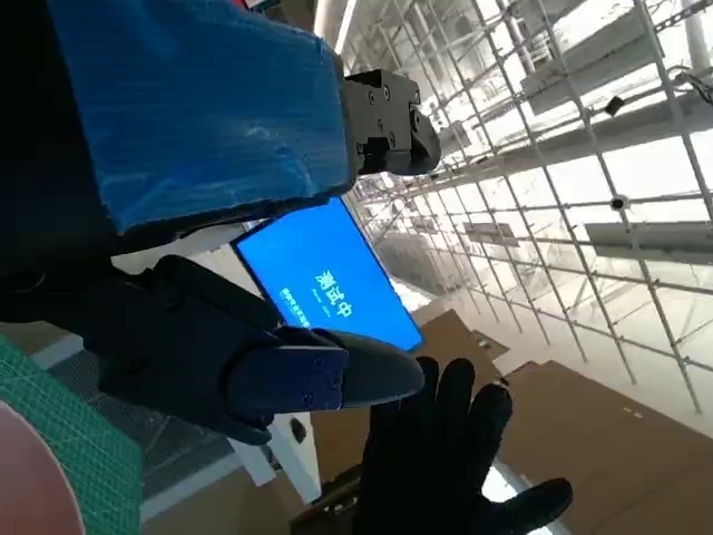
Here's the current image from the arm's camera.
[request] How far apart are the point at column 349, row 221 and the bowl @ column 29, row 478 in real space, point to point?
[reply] 3.6 ft
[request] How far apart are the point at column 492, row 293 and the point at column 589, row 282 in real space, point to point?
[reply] 5.4 ft
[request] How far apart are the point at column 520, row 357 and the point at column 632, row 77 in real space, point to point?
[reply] 8.7 ft
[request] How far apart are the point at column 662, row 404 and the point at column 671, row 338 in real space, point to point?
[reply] 1.5 ft
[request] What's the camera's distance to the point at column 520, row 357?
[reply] 14.0 ft
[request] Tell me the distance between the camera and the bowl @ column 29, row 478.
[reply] 0.9 ft
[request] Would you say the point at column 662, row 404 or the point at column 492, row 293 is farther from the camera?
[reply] the point at column 492, row 293
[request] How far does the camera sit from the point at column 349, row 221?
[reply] 4.3 ft
